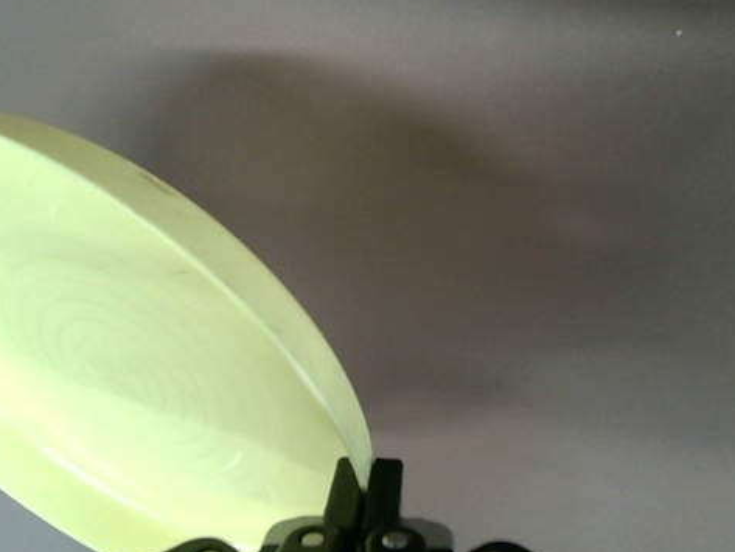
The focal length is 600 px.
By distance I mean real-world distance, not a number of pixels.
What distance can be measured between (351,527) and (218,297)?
6.6 cm

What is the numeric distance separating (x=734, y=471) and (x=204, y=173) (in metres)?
0.25

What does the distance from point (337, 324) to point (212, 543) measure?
15.8 centimetres

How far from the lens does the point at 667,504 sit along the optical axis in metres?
0.26

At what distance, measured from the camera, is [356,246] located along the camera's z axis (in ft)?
0.80

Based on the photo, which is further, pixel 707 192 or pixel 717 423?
pixel 717 423

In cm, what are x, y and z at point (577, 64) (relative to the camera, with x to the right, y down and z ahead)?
(6.4, -6.4, 17.8)

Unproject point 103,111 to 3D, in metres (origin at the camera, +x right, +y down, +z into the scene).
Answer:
(-0.107, -0.067, 0.252)

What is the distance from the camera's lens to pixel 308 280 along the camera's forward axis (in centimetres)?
26.2

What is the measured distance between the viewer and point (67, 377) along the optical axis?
20.2cm

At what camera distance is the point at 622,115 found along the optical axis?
18.1 cm

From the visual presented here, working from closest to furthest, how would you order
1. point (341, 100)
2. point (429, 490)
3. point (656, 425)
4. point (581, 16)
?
point (581, 16) < point (341, 100) < point (656, 425) < point (429, 490)

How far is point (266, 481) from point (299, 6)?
155 millimetres

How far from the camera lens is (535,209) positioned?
20.8cm

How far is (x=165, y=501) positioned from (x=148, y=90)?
0.15 meters

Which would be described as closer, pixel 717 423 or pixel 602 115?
pixel 602 115

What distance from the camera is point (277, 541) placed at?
5.01 inches

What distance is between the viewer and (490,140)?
0.20 metres

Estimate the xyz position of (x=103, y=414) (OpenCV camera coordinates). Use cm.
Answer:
(-8.8, 4.6, 20.8)

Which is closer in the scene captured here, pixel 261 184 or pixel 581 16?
pixel 581 16

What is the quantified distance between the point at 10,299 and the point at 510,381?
0.606ft

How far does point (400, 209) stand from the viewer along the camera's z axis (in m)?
0.23

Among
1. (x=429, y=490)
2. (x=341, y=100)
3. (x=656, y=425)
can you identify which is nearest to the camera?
(x=341, y=100)
